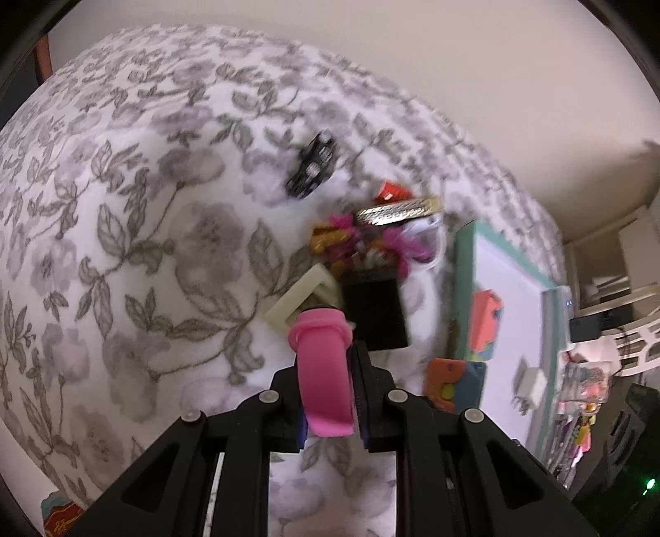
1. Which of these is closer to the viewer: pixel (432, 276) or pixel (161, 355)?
pixel (161, 355)
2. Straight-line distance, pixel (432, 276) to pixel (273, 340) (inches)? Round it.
6 in
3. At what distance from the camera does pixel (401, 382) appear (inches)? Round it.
8 in
